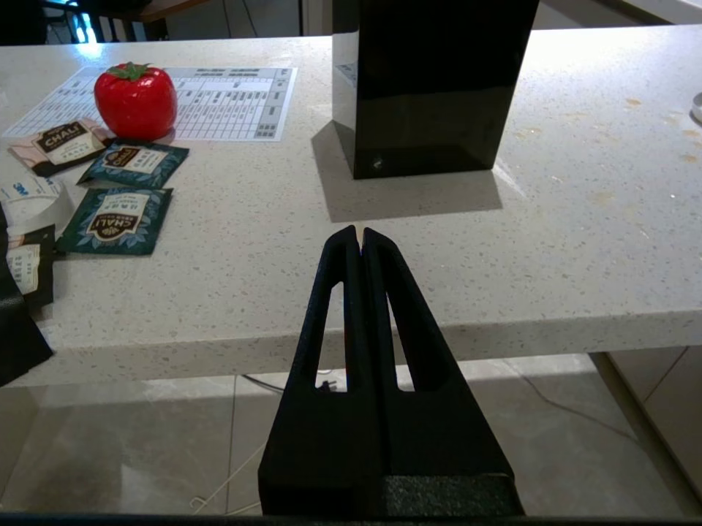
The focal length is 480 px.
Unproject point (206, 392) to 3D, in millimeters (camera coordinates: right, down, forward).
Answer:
(-394, 353, 1259)

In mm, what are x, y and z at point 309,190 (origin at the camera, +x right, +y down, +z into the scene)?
(-37, -65, 420)

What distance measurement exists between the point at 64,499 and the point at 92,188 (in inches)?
40.09

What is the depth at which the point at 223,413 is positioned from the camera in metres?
1.218

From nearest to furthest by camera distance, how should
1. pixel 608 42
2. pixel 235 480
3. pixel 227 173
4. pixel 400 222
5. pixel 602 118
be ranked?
pixel 400 222 < pixel 227 173 < pixel 602 118 < pixel 608 42 < pixel 235 480

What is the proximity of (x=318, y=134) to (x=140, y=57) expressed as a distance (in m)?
0.368

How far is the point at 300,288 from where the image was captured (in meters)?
0.322

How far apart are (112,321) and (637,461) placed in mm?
1289

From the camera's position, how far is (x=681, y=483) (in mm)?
1086

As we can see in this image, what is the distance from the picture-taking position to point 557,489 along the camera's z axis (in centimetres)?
111.5

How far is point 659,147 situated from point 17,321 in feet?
1.922

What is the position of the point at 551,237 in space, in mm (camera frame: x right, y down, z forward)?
(157, -20, 379)

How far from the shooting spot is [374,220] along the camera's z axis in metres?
0.387

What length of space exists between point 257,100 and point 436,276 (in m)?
0.353

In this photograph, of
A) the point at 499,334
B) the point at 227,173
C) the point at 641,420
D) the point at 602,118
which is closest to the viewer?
the point at 499,334

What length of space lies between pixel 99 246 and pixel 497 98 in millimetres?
343

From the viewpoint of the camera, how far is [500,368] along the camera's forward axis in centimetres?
132.3

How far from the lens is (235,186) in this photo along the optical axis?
420mm

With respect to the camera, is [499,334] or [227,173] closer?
[499,334]

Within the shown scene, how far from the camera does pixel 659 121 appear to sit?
0.541 m

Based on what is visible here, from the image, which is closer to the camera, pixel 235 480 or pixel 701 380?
pixel 701 380

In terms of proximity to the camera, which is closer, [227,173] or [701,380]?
[227,173]

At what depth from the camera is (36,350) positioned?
0.279 metres
